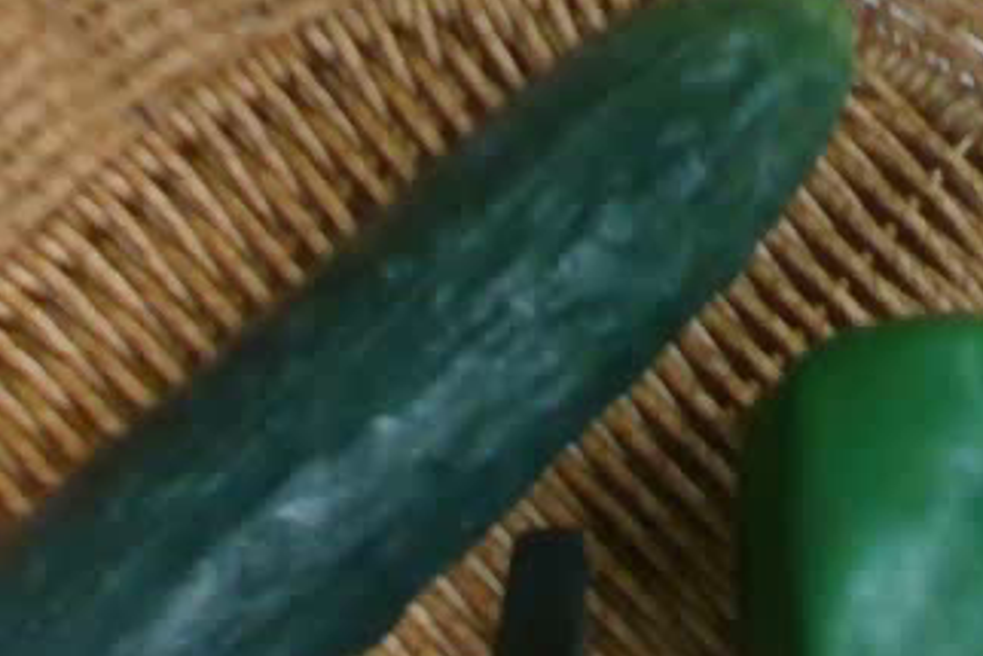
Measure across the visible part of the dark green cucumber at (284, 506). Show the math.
Actual span ≈ 3.6 cm
Edges: (177, 395), (395, 621)
Span in pixels = √((395 − 177)² + (621 − 395)²) = 314 px
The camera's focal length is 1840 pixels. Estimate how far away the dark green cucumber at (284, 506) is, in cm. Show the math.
Distance from the camera = focal length × actual span / span in pixels = 1840 × 3.6 / 314 = 21.1 cm
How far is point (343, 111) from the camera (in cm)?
27.1
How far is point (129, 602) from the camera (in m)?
0.193
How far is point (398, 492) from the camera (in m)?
0.207
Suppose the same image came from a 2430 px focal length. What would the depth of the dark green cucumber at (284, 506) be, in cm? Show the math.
Distance from the camera = focal length × actual span / span in pixels = 2430 × 3.6 / 314 = 27.9 cm
